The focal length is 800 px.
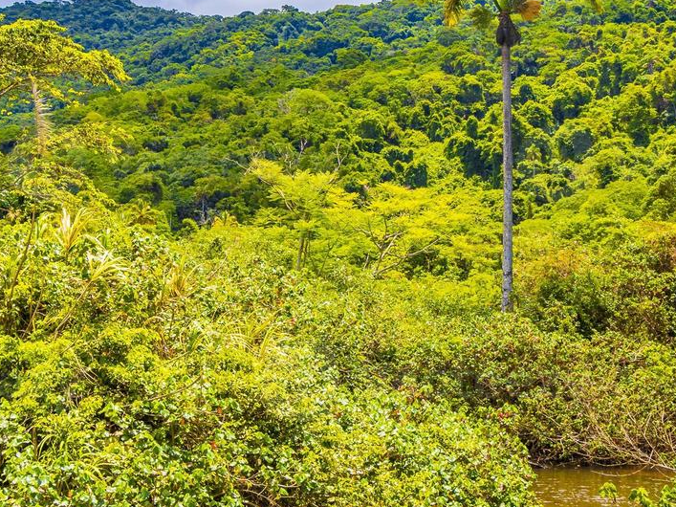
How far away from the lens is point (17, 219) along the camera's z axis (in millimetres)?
9920

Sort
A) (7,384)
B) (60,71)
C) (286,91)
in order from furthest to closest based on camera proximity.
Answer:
(286,91)
(60,71)
(7,384)

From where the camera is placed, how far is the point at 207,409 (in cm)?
712

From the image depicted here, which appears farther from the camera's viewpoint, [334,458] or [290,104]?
[290,104]

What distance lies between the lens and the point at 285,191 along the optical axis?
98.8 ft

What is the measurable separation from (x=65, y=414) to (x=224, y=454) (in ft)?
4.42

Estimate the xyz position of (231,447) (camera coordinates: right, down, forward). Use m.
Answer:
(-0.90, 1.64, 7.04)

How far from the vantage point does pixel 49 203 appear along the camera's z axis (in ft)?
42.9

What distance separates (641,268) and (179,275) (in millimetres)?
14839

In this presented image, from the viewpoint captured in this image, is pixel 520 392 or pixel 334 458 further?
pixel 520 392

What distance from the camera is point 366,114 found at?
51.3 meters

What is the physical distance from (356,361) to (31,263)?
733cm

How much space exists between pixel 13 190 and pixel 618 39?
179 ft

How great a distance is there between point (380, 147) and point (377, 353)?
34585mm

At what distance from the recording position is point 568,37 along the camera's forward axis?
62778 mm

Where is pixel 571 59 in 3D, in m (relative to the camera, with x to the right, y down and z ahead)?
(17.84, -14.80, 59.62)

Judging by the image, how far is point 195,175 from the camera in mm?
43803

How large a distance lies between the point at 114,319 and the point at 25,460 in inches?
91.3

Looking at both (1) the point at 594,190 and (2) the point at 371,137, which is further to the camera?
(2) the point at 371,137

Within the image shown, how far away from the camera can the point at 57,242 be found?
8.54m

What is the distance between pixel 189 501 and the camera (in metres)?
6.47

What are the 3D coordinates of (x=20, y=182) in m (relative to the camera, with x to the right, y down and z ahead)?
(-6.22, -1.42, 15.91)

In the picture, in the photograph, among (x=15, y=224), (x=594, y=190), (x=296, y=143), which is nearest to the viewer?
(x=15, y=224)
